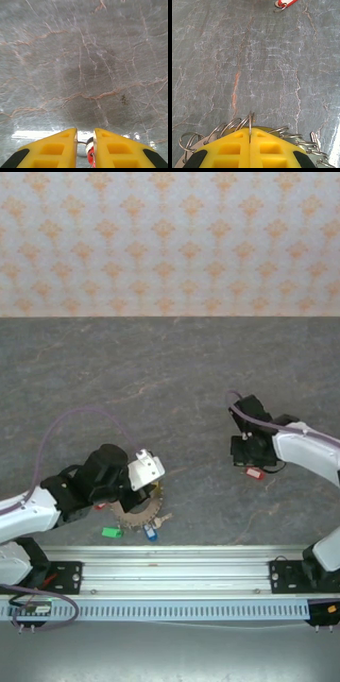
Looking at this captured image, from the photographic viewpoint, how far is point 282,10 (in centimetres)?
24.3

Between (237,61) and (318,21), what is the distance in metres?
0.145

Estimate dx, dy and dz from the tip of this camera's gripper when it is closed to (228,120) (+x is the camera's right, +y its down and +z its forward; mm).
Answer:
(-30, 12, 81)

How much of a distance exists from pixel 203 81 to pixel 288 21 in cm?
17.0

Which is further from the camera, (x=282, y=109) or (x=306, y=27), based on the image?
(x=306, y=27)

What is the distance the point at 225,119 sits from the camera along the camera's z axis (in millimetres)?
175

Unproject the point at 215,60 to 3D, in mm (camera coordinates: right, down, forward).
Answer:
(-64, -37, 212)

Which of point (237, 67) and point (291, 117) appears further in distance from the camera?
point (237, 67)

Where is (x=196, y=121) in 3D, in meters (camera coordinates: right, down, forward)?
(-0.079, 0.049, 0.177)

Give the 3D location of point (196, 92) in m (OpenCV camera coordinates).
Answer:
(-0.086, 0.012, 0.193)

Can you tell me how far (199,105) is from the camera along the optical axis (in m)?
0.185

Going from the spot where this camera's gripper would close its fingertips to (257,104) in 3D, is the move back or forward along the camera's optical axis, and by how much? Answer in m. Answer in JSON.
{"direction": "forward", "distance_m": 0.087}

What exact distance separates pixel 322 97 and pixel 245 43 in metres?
0.136

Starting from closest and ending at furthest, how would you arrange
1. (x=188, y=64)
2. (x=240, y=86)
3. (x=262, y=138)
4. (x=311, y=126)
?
(x=262, y=138) < (x=311, y=126) < (x=240, y=86) < (x=188, y=64)

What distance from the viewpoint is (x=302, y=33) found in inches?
8.66

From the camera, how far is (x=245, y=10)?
252 millimetres

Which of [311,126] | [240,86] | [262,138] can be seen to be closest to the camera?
[262,138]

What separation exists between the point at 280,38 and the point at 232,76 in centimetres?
9.6

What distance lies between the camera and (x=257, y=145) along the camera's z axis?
6.9cm

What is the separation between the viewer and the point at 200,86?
0.644 feet

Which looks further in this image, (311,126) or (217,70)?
(217,70)

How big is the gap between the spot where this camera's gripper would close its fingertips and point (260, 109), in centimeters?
8.4

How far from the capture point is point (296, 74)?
0.193 meters

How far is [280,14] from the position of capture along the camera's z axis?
0.240 m

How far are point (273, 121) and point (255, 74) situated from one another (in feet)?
0.226

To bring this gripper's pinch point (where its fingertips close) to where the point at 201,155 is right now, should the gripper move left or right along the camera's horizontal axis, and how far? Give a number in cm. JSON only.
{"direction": "left", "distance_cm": 1.9}
